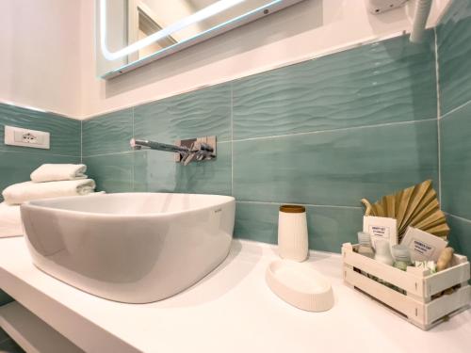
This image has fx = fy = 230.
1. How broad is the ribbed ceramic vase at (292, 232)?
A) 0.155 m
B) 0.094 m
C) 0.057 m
C
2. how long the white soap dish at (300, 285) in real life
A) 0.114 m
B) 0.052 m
A
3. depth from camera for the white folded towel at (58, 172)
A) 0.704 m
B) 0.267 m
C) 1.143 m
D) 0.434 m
A
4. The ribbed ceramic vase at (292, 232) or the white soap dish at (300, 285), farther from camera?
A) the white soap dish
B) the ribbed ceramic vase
B
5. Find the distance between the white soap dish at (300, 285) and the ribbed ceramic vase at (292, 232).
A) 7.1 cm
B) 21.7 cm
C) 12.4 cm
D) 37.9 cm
C
